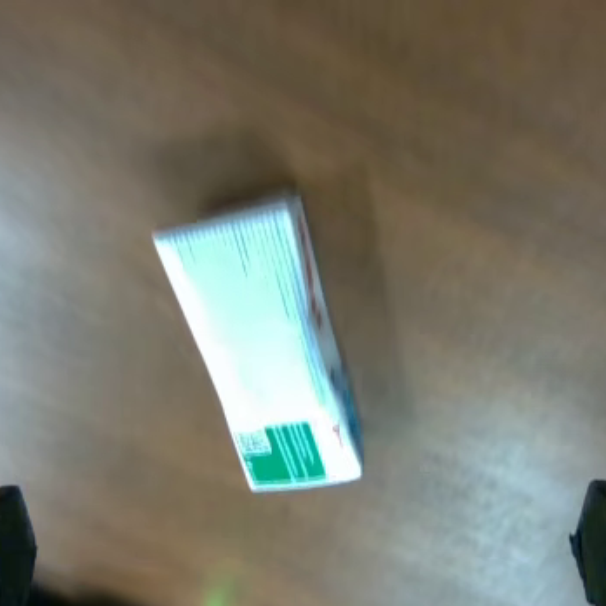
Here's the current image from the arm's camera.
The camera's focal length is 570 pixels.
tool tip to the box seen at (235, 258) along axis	11.9 cm
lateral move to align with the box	2.6 cm to the left
